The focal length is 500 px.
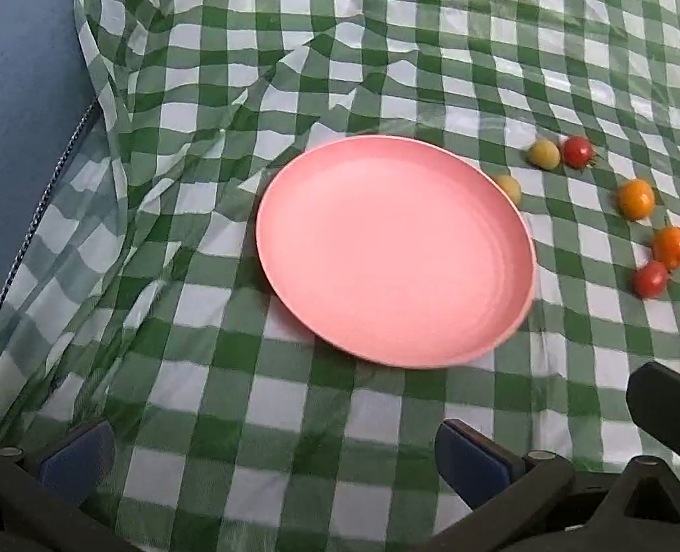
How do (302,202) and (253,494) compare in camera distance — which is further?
(302,202)

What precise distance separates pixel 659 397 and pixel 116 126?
1.207 ft

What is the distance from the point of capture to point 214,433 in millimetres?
269

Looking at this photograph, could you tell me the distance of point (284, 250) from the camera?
0.338m

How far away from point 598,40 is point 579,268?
335 millimetres

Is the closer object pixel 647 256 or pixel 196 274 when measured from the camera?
pixel 196 274

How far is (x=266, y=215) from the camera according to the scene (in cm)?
34.2

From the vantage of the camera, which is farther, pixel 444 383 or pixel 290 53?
pixel 290 53

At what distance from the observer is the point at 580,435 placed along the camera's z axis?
0.939 feet

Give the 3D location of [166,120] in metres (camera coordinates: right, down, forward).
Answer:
(-0.147, -0.138, 0.394)

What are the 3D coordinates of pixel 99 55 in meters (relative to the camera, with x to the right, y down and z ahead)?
(-0.179, -0.173, 0.319)

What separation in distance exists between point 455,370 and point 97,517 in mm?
239

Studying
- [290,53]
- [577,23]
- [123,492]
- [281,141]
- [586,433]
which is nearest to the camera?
[123,492]

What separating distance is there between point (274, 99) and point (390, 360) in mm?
269

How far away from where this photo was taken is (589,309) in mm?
348

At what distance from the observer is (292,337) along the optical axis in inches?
12.22

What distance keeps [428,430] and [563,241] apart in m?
0.204

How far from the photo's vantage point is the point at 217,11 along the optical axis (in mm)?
461

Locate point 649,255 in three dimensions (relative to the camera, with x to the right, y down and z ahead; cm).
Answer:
(28.6, -2.2, 38.8)

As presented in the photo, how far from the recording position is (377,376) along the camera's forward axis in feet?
0.991

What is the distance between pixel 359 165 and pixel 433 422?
0.204 meters

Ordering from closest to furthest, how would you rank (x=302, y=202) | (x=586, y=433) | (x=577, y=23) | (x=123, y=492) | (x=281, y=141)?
1. (x=123, y=492)
2. (x=586, y=433)
3. (x=302, y=202)
4. (x=281, y=141)
5. (x=577, y=23)

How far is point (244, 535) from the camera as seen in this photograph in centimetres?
24.2
